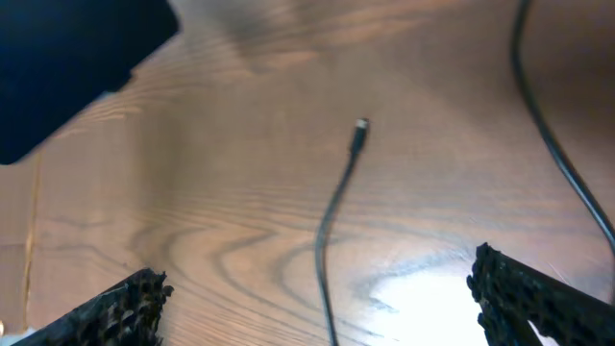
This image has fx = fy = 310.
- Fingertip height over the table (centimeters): 17
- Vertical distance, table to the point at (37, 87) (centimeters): 20
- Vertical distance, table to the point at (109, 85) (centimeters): 17
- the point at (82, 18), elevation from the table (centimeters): 19
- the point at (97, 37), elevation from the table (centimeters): 18
